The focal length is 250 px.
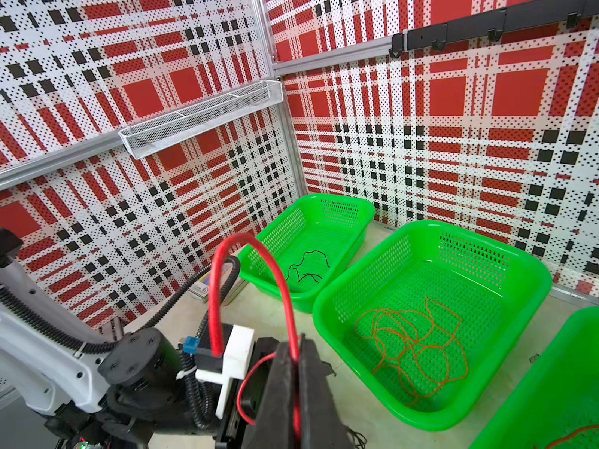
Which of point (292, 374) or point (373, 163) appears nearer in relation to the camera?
point (292, 374)

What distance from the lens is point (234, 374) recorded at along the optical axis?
22.2 cm

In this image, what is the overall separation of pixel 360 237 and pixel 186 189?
1.743 ft

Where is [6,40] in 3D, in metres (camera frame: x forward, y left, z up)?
(0.461, 0.561, 0.328)

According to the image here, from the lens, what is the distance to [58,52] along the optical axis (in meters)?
0.51

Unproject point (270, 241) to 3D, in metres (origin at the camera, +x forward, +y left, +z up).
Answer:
(0.742, 0.085, -0.045)

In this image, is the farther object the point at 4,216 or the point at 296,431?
the point at 4,216

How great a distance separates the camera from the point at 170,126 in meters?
0.65

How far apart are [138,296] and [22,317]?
548 mm

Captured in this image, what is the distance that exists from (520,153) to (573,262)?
0.23 metres

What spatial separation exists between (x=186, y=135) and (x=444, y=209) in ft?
2.28

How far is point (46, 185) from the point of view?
0.55 m

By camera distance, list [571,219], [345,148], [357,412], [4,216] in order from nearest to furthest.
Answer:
[357,412]
[571,219]
[4,216]
[345,148]

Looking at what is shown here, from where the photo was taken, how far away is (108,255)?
670 mm

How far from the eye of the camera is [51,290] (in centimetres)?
60.9

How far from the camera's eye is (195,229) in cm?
81.0

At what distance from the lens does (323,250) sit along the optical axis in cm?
74.8
